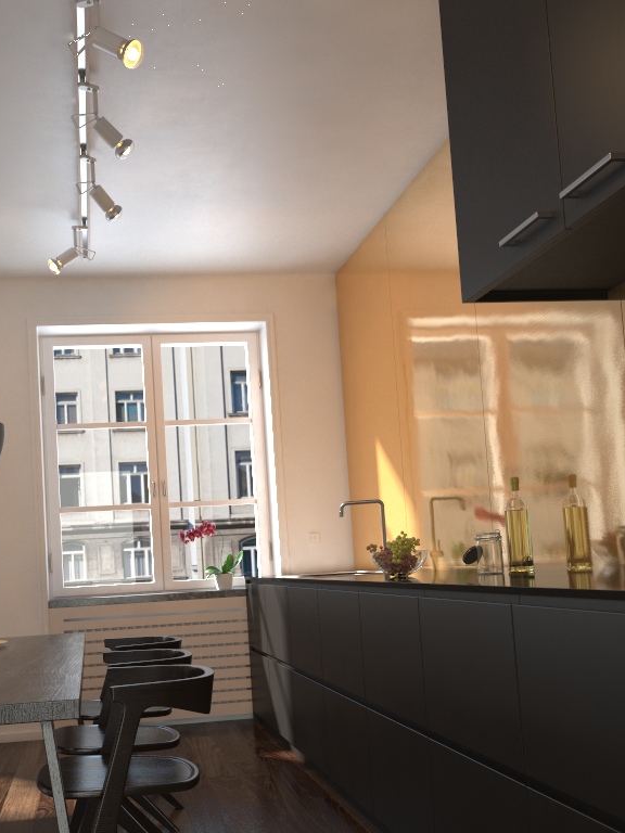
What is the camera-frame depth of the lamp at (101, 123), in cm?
354.9
